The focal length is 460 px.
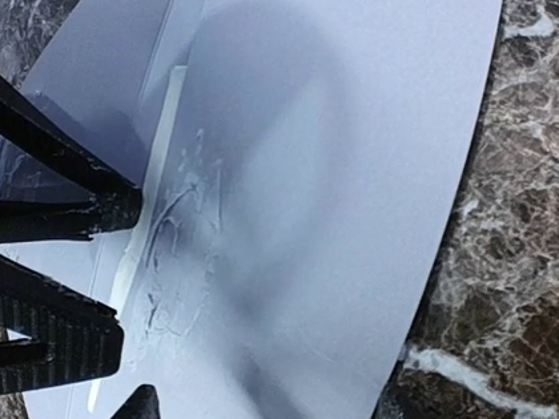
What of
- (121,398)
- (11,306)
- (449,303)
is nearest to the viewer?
(11,306)

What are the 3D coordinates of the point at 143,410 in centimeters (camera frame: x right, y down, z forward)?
(-2.7, 4.1, 8.3)

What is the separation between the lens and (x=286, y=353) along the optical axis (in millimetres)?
112

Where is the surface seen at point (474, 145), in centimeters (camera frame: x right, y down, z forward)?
(4.3, -1.3, 9.3)

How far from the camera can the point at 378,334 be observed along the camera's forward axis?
0.10 metres

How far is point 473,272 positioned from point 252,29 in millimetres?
89

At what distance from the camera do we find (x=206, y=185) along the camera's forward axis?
0.425 ft

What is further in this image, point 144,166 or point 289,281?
point 144,166

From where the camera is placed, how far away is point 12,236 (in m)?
0.14

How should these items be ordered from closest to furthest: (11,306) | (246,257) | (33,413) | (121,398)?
1. (11,306)
2. (246,257)
3. (121,398)
4. (33,413)

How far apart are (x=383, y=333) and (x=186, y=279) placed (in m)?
0.06

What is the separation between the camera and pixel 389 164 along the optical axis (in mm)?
102

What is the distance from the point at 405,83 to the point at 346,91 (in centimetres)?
1.5

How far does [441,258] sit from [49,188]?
13.1 centimetres

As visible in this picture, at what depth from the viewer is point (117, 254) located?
0.15m

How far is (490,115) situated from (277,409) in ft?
0.29

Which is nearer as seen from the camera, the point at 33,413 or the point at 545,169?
the point at 545,169

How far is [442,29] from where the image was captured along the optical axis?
0.315 ft

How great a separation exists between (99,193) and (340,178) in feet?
0.25

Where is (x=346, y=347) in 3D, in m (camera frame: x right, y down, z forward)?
(0.016, 0.033, 0.104)

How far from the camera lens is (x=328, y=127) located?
0.11m

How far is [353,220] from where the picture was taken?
106 millimetres

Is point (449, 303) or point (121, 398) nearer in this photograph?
point (449, 303)
